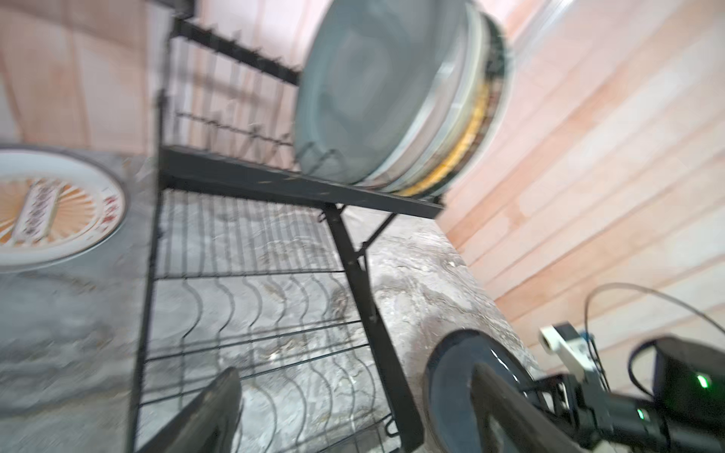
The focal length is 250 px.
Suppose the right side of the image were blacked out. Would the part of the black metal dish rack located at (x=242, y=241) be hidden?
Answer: No.
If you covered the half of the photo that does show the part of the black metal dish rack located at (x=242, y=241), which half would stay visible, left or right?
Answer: Right.
